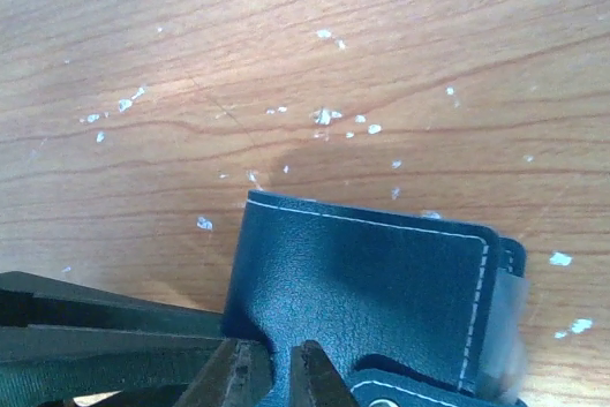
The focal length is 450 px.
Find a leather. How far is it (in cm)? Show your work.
Location: (389, 288)
Edge pixels: (224, 332), (477, 370)
Size in the image = sqrt((477 - 224)^2 + (370 - 332)^2) = 256 px
Actual size ≈ 7.1 cm
Depth = focal length * actual size / size in the image = 450 * 7.1 / 256 = 12.5 cm
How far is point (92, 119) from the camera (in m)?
0.18
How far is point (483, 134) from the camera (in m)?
0.13
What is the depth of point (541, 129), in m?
0.12
